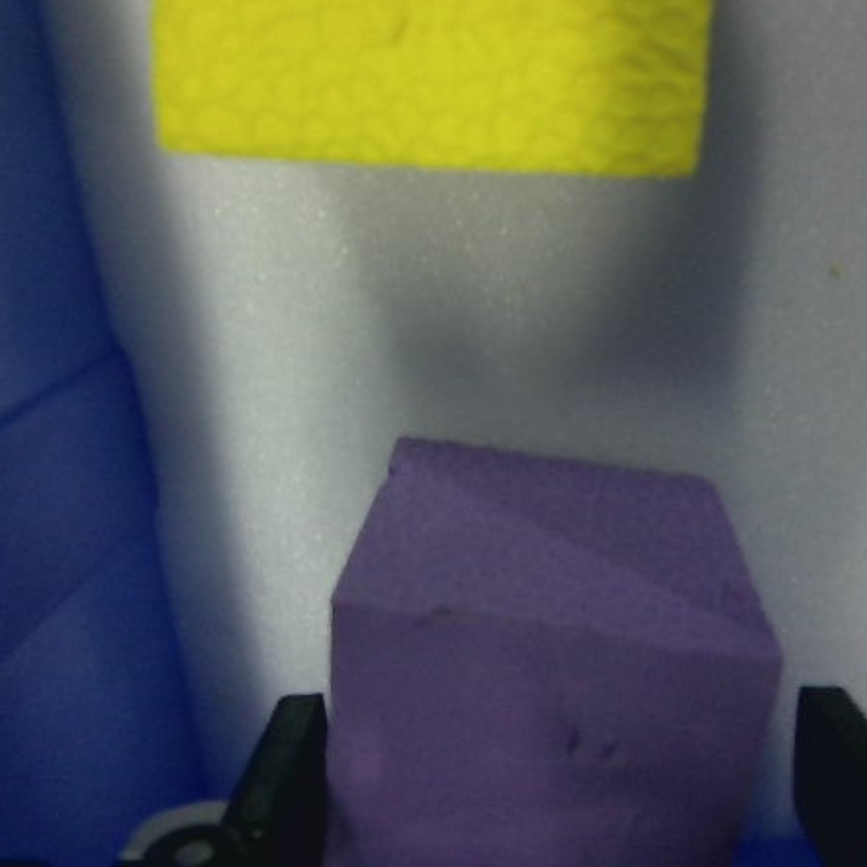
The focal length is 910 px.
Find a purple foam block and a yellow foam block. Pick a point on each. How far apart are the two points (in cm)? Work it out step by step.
Purple foam block: at (550, 682), depth: about 12.0 cm
Yellow foam block: at (431, 44), depth: about 9.6 cm
Offset across the image: about 7.6 cm
Depth offset = 12.0 - 9.6 = 2.4 cm
Distance = sqrt(offset across the image^2 + depth offset^2) = sqrt(7.6^2 + 2.4^2) = 8.0 cm
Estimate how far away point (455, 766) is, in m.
0.125
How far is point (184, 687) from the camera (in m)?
0.197
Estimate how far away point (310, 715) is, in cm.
13.5
